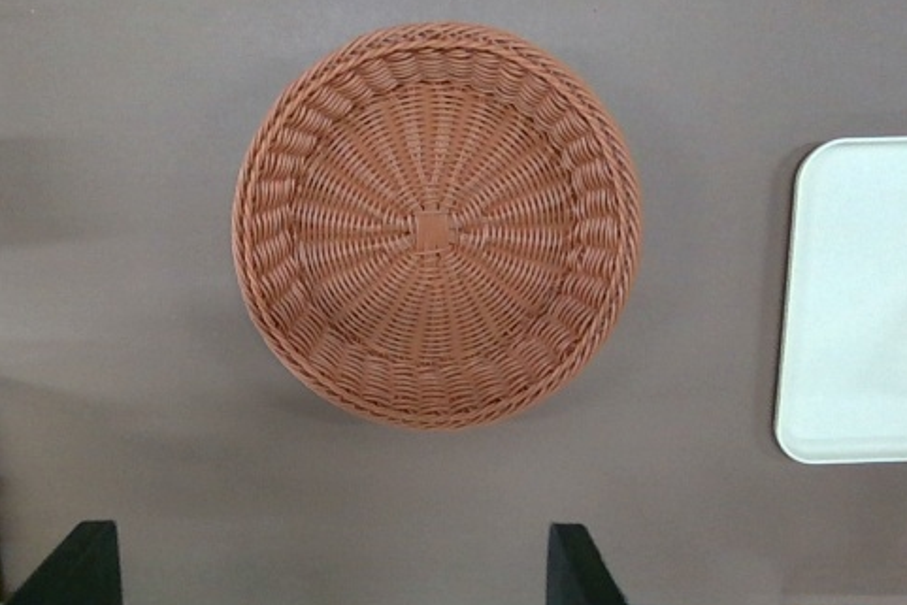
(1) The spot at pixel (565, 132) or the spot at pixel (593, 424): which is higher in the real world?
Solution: the spot at pixel (565, 132)
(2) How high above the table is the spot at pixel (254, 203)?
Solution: about 5 centimeters
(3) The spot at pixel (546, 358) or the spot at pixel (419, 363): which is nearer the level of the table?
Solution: the spot at pixel (419, 363)
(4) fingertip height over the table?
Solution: about 43 centimeters
